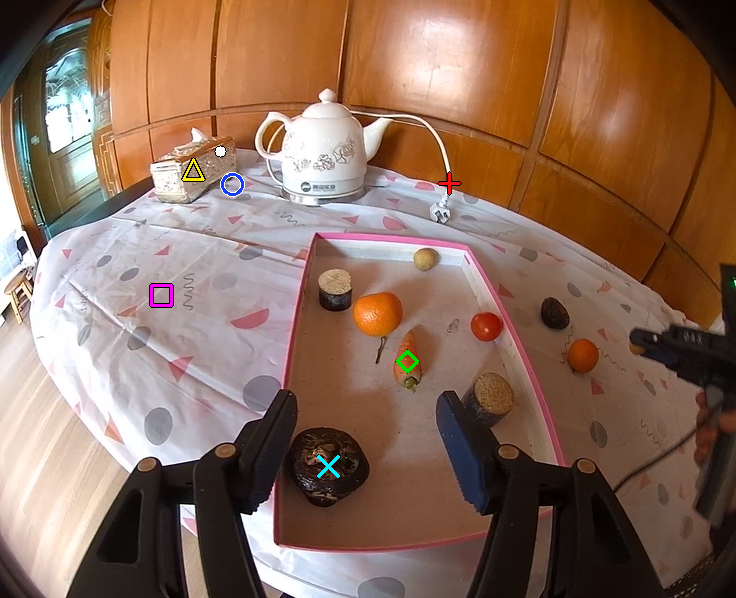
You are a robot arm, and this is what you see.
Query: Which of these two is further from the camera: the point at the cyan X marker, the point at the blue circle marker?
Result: point at the blue circle marker
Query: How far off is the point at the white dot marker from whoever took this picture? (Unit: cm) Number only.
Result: 45.5
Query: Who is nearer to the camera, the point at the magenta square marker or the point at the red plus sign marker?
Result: point at the magenta square marker
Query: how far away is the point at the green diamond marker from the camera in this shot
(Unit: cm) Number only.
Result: 20.6
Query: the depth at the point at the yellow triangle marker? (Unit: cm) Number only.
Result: 41.1
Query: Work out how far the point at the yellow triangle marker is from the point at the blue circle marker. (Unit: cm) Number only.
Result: 9.6
